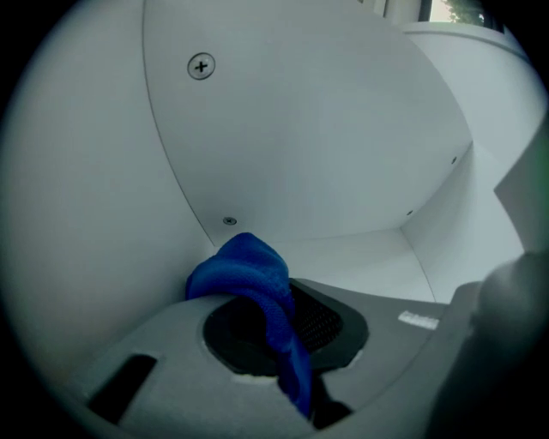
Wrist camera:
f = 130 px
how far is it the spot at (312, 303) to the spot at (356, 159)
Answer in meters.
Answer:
0.114 meters.
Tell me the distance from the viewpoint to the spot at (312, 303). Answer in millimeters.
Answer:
70 millimeters.
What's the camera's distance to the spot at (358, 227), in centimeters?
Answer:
19.2 centimeters.
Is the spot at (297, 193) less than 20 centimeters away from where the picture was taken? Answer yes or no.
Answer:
Yes.
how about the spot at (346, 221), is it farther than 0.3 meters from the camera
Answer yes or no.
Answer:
No.
